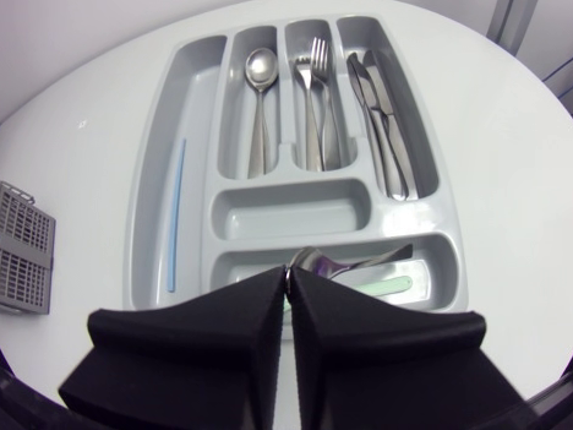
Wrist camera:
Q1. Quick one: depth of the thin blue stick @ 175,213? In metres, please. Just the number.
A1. 0.272

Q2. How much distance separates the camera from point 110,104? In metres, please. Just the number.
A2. 0.384

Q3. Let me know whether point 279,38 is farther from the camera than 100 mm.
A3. Yep.

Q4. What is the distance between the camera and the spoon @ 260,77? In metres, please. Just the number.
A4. 0.313

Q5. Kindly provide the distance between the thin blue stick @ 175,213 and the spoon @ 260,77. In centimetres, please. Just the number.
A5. 19.1

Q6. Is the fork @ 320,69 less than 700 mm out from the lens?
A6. Yep.

